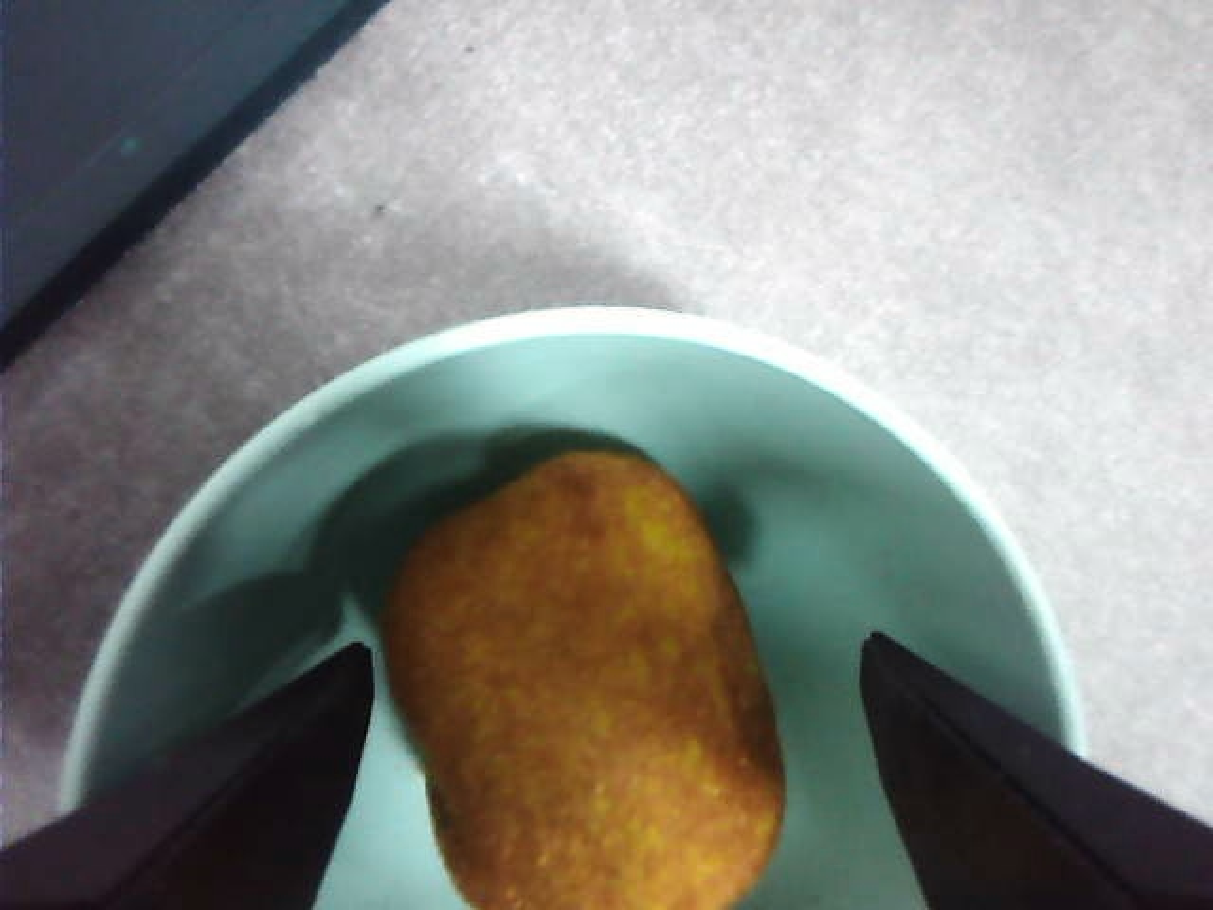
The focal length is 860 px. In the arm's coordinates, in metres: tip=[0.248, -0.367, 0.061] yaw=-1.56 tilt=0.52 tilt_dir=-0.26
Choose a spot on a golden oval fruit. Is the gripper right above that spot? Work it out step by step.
Golden oval fruit: pixel (582, 683)
Spot straight below the gripper: (627, 663)
Error right in the image ≈ -0.008 m
Error up in the image ≈ -0.002 m
Image right, in the arm's axes = (cos(yaw), sin(yaw)) = (cos(-1.56), sin(-1.56)) = (0.011, -1.000)
Image up, in the arm's axes = (-sin(yaw), cos(yaw)) = (1.000, 0.011)
Move = error right × image right + error up × image up = -0.008 × (0.011, -1.000) + (-0.002) × (1.000, 0.011) = (-0.002, 0.008) m
Goal = tip + move = (0.248, -0.367) + (-0.002, 0.008) = (0.246, -0.359) m
Length of the move = √((-0.002)² + 0.008²) = 0.008 m
Lined up (within 0.02 m)? 0.008 < 0.02, so yes
